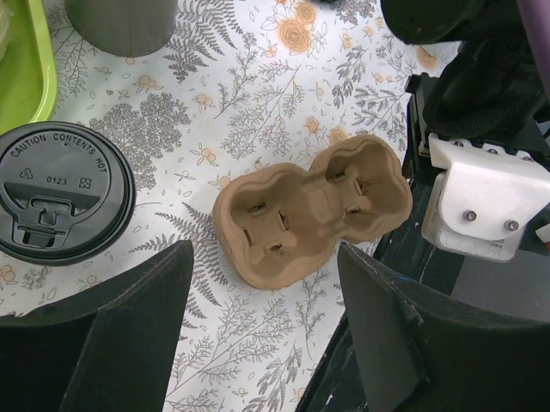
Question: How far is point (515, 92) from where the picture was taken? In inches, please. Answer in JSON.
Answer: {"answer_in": 7.3}

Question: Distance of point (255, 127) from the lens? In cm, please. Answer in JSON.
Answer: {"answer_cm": 38.0}

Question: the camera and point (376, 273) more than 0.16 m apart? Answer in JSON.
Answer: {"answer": false}

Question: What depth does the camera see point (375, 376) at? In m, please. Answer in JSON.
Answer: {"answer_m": 0.100}

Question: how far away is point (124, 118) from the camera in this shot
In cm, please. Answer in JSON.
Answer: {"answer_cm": 33.1}

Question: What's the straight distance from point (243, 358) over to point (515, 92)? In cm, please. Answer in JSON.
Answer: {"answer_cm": 30.9}

